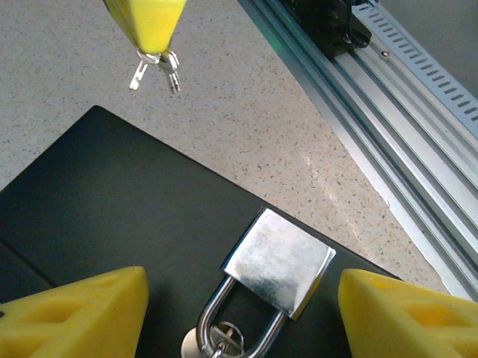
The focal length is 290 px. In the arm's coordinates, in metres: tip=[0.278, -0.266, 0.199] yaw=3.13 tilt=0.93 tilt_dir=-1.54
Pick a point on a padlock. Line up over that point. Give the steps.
Padlock: at (278, 262)
Where the gripper would land: (243, 285)
Error right in the picture ≈ 0.011 m
Error up in the picture ≈ 0.007 m
Picture right, in the arm's axes = (cos(yaw), sin(yaw)) = (cos(3.13), sin(3.13)) = (-1.000, 0.012)
Picture up, in the arm's axes = (-sin(yaw), cos(yaw)) = (-0.012, -1.000)
Move = error right · picture right + error up · picture up = 0.011 · (-1.000, 0.012) + 0.007 · (-0.012, -1.000) = (-0.011, -0.007) m
Goal = tip + move = (0.278, -0.266) + (-0.011, -0.007) = (0.267, -0.273) m
Distance to move = √((-0.011)² + (-0.007)²) = 0.013 m
Lined up to begin with (within 0.02 m)? 0.013 < 0.02, so yes
